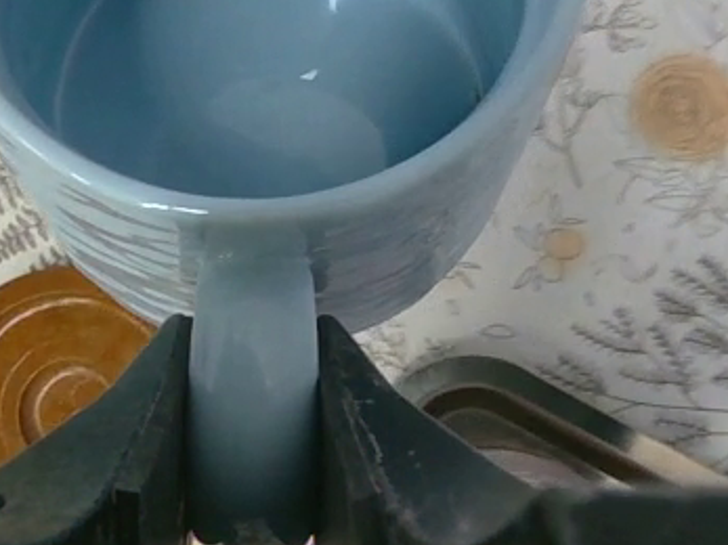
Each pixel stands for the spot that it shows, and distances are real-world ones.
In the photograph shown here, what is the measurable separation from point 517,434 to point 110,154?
21.1 centimetres

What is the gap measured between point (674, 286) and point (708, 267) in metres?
0.013

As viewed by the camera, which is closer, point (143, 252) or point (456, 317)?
point (143, 252)

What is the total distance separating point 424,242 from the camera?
13.3 cm

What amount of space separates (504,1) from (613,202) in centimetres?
20.5

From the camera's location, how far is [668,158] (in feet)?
1.104

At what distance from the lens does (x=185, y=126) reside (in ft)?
0.538

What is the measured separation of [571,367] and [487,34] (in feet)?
0.660

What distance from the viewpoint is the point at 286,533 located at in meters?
0.116

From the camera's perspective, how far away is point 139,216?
10.9 centimetres

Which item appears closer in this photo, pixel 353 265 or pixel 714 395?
pixel 353 265

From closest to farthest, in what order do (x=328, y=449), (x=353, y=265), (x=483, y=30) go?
1. (x=328, y=449)
2. (x=353, y=265)
3. (x=483, y=30)

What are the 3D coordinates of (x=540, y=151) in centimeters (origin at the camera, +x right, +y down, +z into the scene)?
(6.3, -4.4, 33.8)

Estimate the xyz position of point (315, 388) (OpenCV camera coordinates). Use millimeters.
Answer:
(-6, 14, 112)

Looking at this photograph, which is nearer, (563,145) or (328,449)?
(328,449)

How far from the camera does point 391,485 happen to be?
8.1 cm

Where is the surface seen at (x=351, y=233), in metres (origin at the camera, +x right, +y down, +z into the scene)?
(-0.002, -0.005, 0.116)

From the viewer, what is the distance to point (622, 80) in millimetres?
338

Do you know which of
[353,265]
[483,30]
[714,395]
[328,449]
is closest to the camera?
[328,449]

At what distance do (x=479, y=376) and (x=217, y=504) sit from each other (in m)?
0.225

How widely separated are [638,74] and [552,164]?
4.5 centimetres

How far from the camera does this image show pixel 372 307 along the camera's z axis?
0.152 m

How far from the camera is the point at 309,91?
0.549 feet
